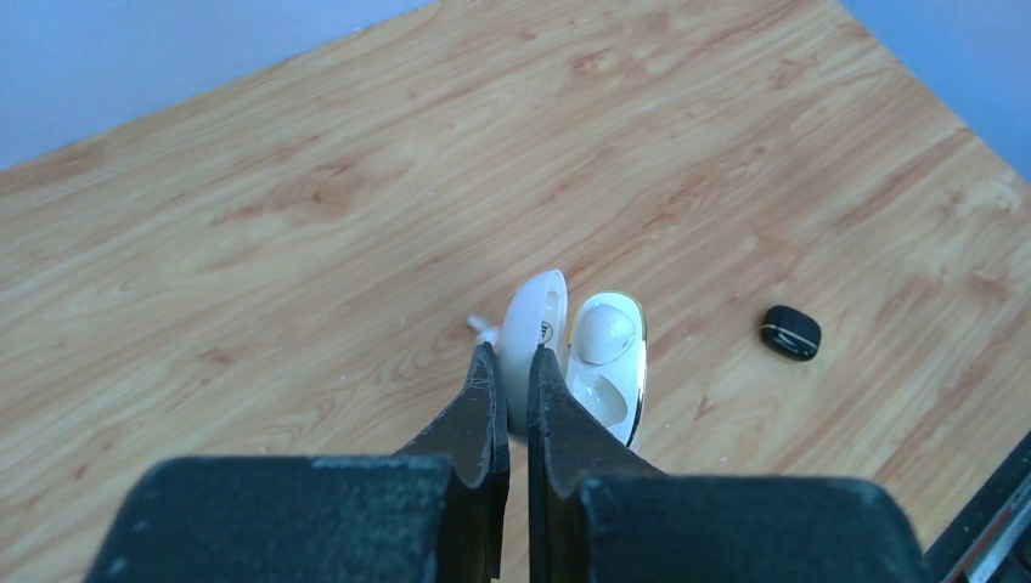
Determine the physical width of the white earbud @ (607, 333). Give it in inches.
0.7 in, roughly.

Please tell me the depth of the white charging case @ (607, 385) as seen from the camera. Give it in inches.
I'd estimate 5.8 in.

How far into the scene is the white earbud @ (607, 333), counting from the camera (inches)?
The white earbud @ (607, 333) sits about 6.0 in away.

